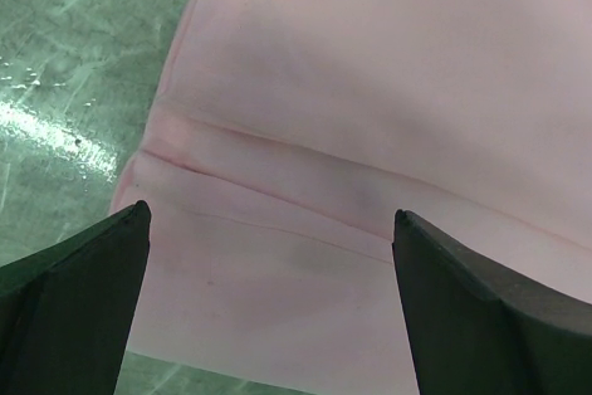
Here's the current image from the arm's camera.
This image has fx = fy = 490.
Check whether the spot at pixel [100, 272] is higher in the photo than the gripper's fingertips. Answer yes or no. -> No.
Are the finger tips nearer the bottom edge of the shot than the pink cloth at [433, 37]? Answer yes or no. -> Yes.
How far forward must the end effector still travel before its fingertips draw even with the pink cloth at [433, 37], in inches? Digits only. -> 3.5
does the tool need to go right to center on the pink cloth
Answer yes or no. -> Yes.
